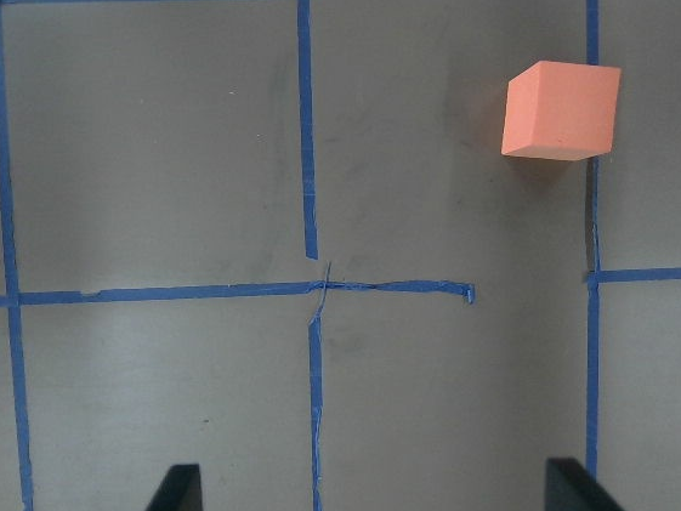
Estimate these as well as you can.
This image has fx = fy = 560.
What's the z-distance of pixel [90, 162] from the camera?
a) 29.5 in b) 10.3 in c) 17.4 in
c
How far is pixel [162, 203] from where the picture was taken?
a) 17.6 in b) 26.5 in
a
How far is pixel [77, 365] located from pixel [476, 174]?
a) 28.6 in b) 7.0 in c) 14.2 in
c
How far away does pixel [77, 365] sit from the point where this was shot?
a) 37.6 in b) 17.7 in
b
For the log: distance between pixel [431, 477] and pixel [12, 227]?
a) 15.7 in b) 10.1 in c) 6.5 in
a
